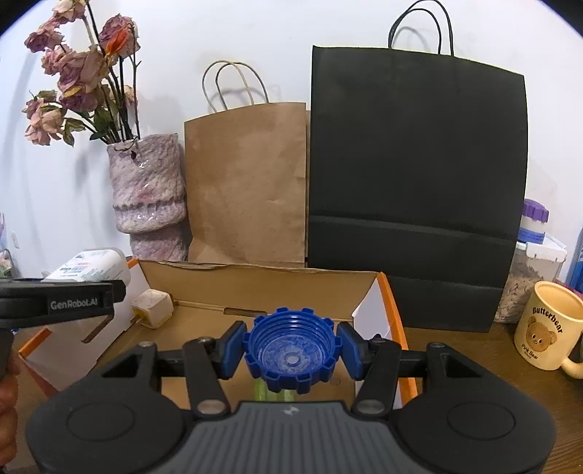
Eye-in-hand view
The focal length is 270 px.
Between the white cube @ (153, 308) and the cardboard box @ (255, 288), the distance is 5.2 inches.
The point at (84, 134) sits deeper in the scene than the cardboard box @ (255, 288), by 5.7 inches.
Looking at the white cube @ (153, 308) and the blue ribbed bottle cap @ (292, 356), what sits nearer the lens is the blue ribbed bottle cap.
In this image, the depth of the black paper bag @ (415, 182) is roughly 10.1 inches.
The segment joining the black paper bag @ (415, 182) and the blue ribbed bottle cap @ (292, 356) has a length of 8.8 inches.
